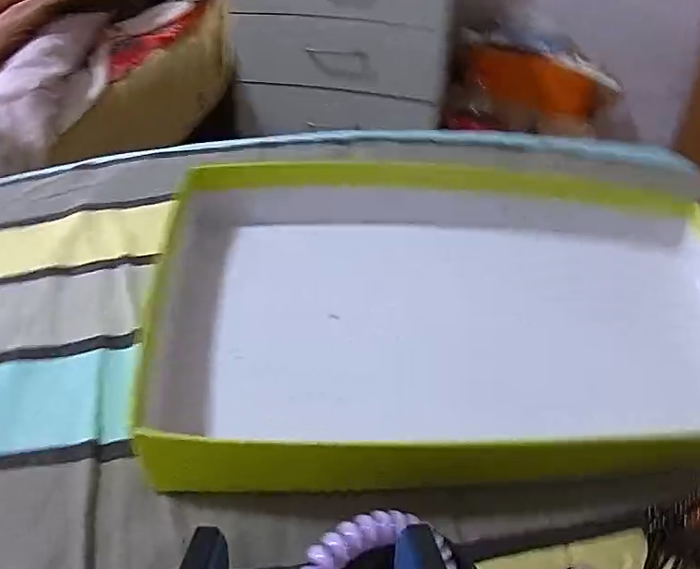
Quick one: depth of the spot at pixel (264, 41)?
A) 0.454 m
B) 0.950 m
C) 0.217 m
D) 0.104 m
B

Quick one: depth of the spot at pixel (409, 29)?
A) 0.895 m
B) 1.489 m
A

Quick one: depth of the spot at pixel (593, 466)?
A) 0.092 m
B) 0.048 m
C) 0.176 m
C

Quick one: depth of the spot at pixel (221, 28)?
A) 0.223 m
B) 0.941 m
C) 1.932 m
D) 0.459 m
B

